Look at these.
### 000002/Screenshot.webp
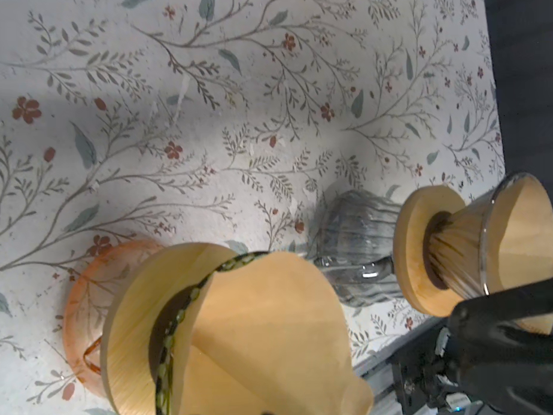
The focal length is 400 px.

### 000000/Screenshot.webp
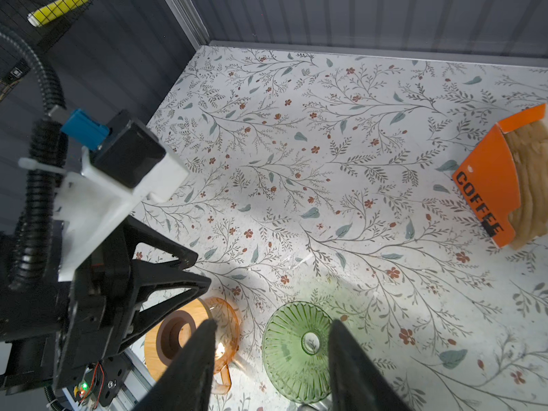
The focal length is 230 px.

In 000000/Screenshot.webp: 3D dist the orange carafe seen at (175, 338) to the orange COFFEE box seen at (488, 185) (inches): 17.7
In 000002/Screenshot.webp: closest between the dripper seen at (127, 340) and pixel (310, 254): dripper seen at (127, 340)
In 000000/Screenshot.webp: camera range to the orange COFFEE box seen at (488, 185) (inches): 11.4
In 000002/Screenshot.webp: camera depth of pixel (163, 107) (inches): 12.0
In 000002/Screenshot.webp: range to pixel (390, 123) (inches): 19.2
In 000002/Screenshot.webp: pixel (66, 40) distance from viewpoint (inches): 10.2
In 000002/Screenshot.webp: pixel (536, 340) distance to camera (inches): 6.5
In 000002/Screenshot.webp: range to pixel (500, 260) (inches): 10.7
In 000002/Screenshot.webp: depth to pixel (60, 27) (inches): 10.2
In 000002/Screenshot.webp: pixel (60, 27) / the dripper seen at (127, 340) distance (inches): 8.0
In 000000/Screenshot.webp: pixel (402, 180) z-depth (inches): 15.0
